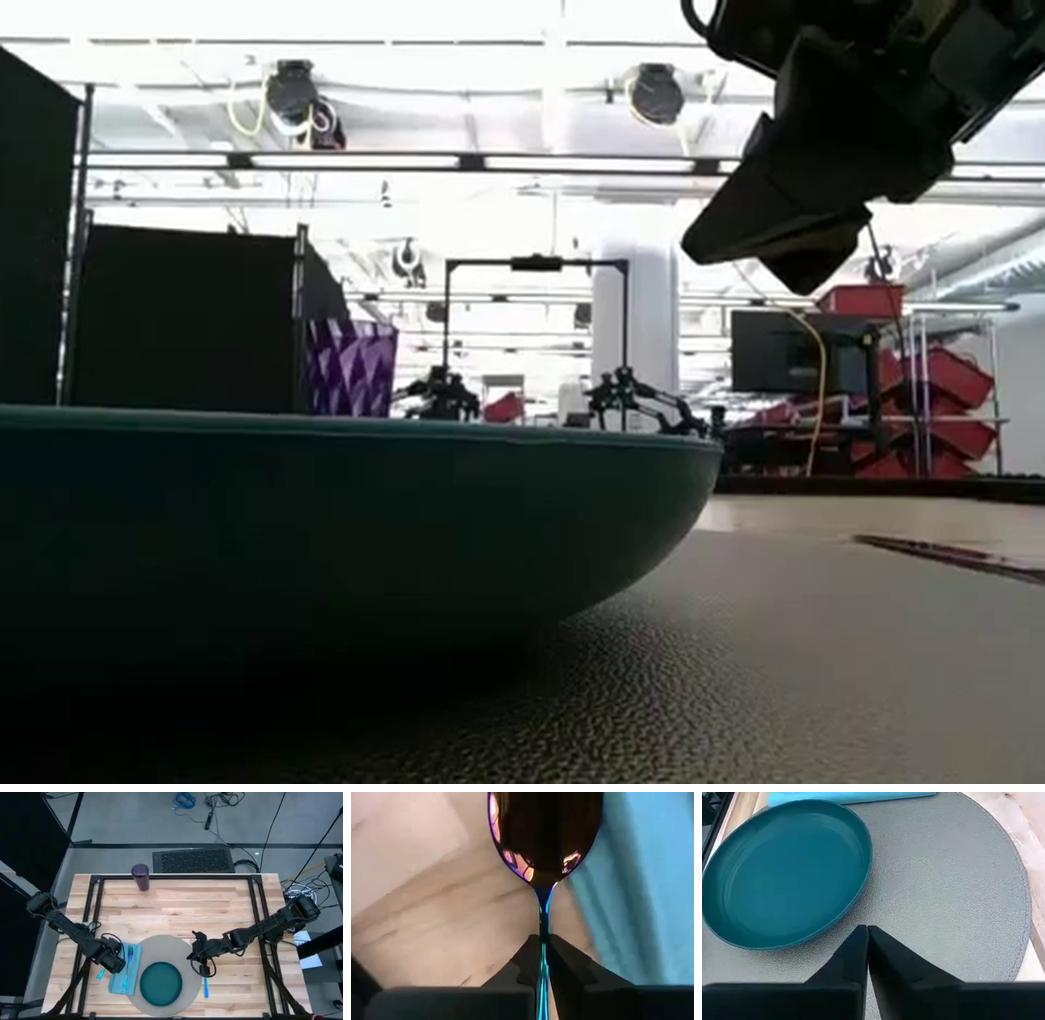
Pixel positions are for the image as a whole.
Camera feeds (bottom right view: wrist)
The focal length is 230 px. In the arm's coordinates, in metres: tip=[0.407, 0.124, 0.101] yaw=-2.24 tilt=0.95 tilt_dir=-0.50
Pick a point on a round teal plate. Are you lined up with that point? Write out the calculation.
Round teal plate: at (786, 872)
Going straight down, the gripper lands at: (885, 980)
Offset right in the picture ≈ -0.104 m
Offset up in the picture ≈ 0.127 m
Picture right, in the arm's axes = (cos(yaw), sin(yaw)) = (cos(-2.24), sin(-2.24)) = (-0.620, -0.784)
Picture up, in the arm's axes = (-sin(yaw), cos(yaw)) = (0.784, -0.620)
Move = offset right * picture right + offset up * picture up = -0.104 * (-0.620, -0.784) + 0.127 * (0.784, -0.620) = (0.164, 0.003) m
New position = tip + move = (0.407, 0.124) + (0.164, 0.003) = (0.571, 0.127) m
Distance to move = sqrt(0.164^2 + 0.003^2) = 0.164 m
Lined up (within 0.02 m)? 0.164 >= 0.02, so no
